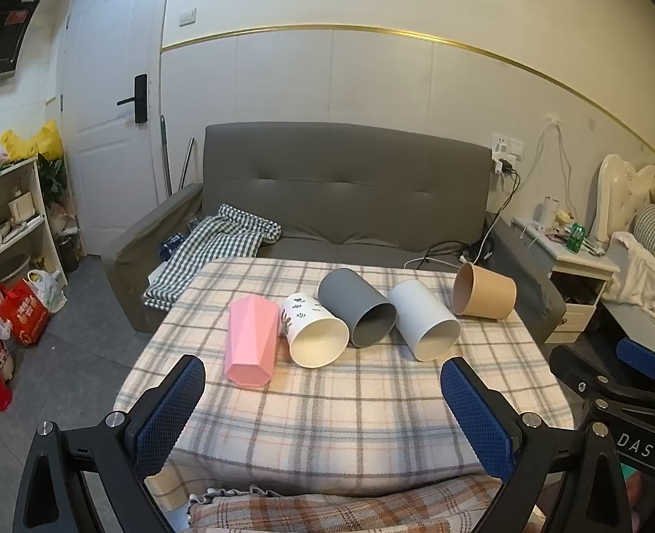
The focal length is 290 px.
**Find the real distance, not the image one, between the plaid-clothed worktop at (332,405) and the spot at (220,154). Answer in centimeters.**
105.8 centimeters

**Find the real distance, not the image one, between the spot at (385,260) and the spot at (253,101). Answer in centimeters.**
83.2 centimeters

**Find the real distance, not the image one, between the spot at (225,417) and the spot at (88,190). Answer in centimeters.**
181.5 centimeters

